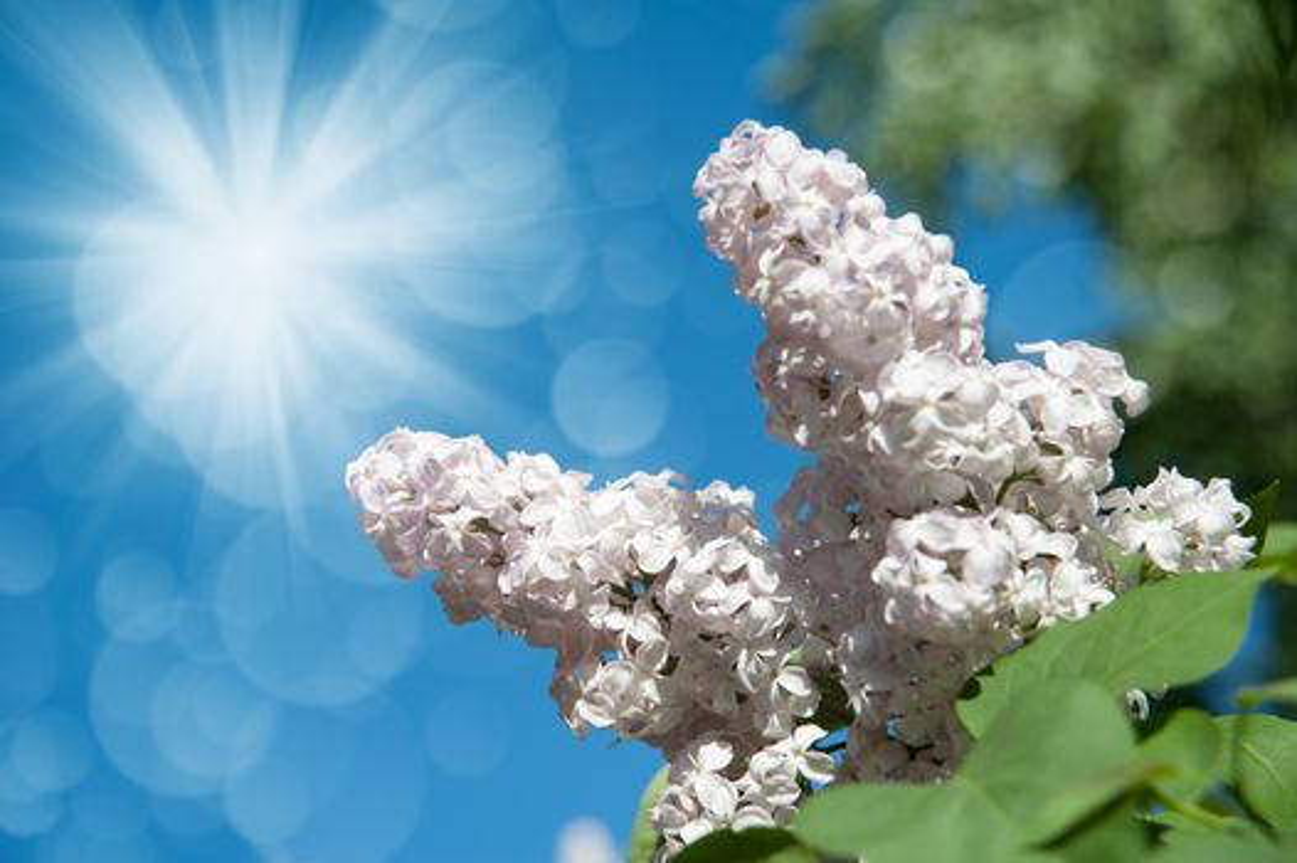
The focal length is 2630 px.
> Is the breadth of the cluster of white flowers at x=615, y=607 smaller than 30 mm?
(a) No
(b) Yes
(a) No
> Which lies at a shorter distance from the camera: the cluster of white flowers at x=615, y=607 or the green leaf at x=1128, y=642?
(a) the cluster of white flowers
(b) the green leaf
(b) the green leaf
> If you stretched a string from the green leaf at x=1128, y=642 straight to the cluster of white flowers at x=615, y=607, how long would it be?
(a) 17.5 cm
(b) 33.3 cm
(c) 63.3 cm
(a) 17.5 cm
